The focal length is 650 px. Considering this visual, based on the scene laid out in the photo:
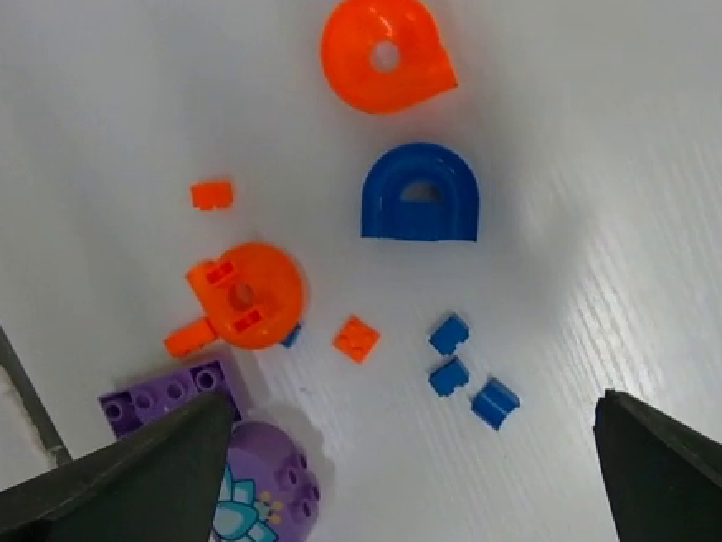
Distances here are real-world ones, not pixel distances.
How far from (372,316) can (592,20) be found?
152mm

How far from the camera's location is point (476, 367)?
0.929 ft

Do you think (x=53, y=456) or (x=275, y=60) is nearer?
(x=275, y=60)

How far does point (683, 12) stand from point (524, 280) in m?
0.122

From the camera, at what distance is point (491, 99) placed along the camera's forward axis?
0.268m

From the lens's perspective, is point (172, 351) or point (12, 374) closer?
point (172, 351)

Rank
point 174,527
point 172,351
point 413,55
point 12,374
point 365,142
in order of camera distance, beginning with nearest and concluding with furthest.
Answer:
1. point 174,527
2. point 413,55
3. point 365,142
4. point 172,351
5. point 12,374

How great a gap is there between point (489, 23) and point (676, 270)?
0.417ft

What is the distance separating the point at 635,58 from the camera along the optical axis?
0.254m

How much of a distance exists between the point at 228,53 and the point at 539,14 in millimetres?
130

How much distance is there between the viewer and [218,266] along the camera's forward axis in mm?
282

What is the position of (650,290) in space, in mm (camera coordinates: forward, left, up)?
(264, -122, -8)

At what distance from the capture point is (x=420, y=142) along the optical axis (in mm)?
265

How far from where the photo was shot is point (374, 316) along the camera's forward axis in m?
0.290

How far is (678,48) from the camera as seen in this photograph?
251mm

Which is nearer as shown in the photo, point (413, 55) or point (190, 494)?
point (190, 494)

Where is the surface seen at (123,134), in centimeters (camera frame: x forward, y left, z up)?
(30.2, 10.5, 6.0)

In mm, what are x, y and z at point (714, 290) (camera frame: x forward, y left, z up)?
(259, -148, -8)

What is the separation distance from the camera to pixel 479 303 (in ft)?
0.916

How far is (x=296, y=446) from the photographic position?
1.001 ft

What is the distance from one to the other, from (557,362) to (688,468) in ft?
0.617

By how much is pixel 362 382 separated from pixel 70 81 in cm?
18.6

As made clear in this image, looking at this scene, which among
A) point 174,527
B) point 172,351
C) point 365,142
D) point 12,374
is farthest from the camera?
point 12,374
